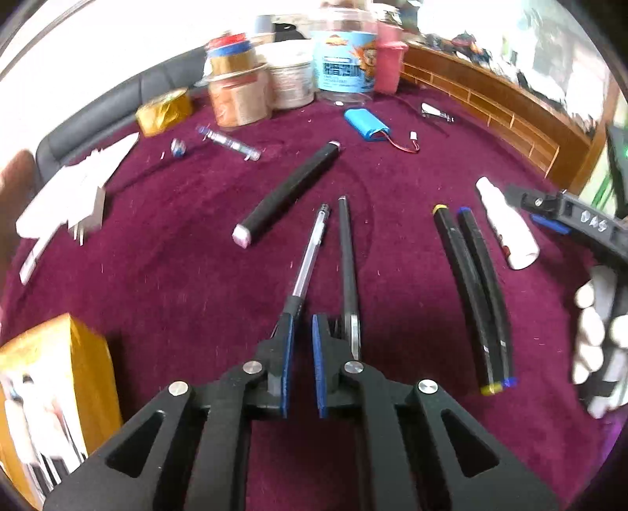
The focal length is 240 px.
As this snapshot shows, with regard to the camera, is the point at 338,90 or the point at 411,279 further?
the point at 338,90

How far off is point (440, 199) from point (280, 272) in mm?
161

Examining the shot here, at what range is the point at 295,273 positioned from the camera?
0.525ft

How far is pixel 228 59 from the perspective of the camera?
211 millimetres

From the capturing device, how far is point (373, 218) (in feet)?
0.604

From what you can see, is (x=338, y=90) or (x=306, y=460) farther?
(x=338, y=90)

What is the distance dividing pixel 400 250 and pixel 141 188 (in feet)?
0.927

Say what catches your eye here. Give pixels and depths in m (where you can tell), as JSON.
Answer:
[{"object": "black pen", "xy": [347, 251], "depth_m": 0.163}, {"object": "white charger", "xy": [74, 196]}, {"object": "clear pen", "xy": [309, 251]}, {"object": "yellow box", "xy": [51, 393]}, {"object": "syringe", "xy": [230, 142], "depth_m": 0.256}, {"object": "thick black marker", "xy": [288, 193], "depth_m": 0.192}]

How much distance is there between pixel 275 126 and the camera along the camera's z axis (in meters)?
0.281

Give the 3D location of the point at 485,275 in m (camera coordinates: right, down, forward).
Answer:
(0.131, 0.012, 0.135)

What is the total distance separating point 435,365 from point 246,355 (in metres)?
0.113

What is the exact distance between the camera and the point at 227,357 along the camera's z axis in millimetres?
130

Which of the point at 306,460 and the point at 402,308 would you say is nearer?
the point at 306,460

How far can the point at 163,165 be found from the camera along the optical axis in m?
0.256

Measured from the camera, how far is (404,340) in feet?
0.426

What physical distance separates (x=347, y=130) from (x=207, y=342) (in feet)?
0.901

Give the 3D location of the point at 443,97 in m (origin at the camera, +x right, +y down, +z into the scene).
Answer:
(0.279, -0.317, 0.336)

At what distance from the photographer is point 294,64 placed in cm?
26.2
